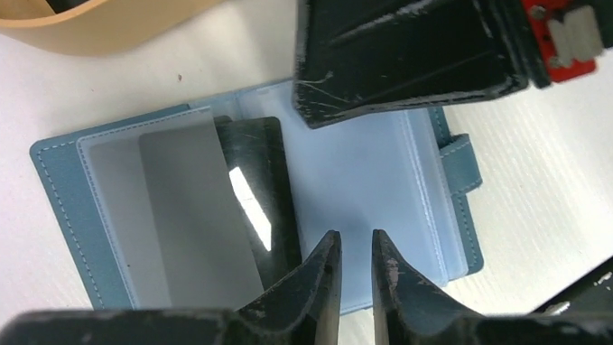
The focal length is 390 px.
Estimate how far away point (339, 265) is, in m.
0.120
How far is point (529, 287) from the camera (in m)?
0.188
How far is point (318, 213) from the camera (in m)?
0.160
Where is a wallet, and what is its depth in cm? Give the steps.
Pixel: (385, 172)
Edges: (69, 248), (476, 163)
Apparent span = √((476 - 69)² + (248 - 163)²) = 416 px
True span ≈ 16.4 cm
Distance = focal length · true span / apparent span = 390 · 16.4 / 416 = 15.4 cm
